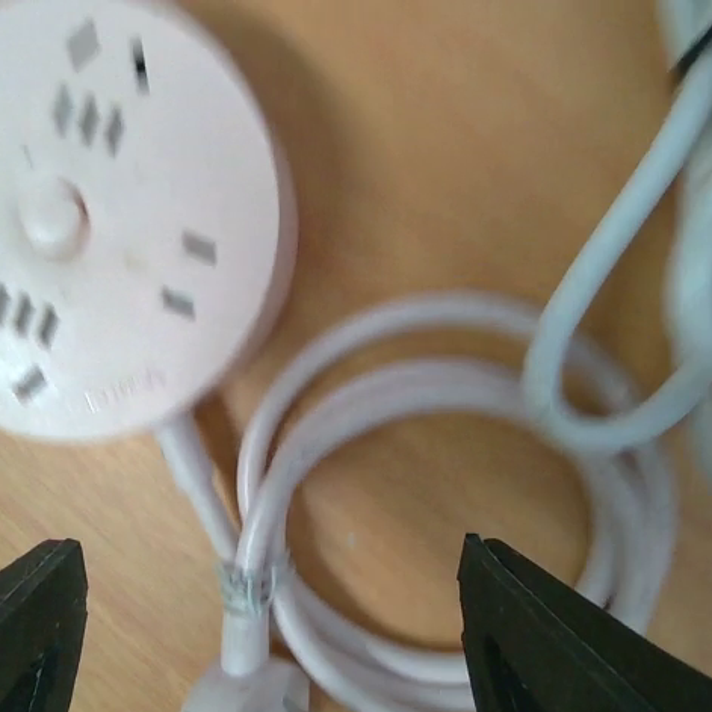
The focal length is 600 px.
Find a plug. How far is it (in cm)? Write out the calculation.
Location: (269, 696)
Edge pixels: (192, 691), (309, 691)
Size in pixels = 309 − 192 = 117 px
Physical size ≈ 3.0 cm
Depth = focal length × physical size / size in pixels = 600 × 3.0 / 117 = 15.4 cm
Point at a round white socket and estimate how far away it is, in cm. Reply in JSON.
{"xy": [79, 210], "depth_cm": 13.0}
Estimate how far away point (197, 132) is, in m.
0.125
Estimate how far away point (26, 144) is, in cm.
13.1
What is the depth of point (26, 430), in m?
0.137
